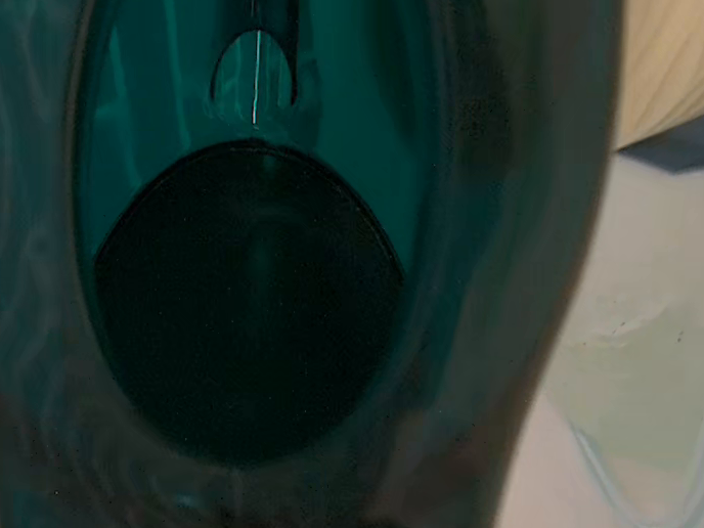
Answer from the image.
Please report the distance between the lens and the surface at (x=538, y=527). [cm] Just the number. 42.8
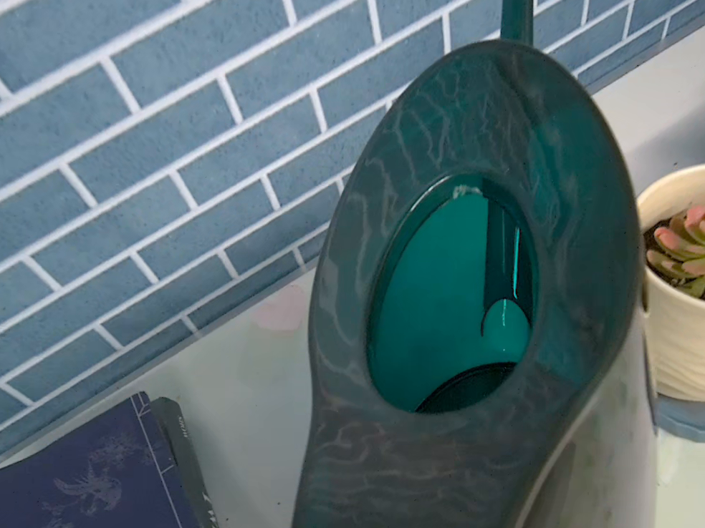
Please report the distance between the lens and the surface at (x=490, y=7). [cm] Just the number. 42.7
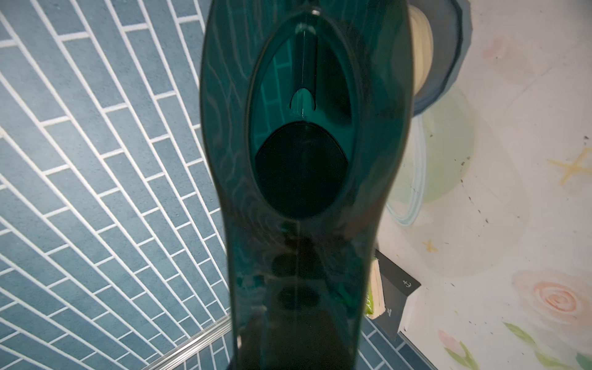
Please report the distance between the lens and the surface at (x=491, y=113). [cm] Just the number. 21.4
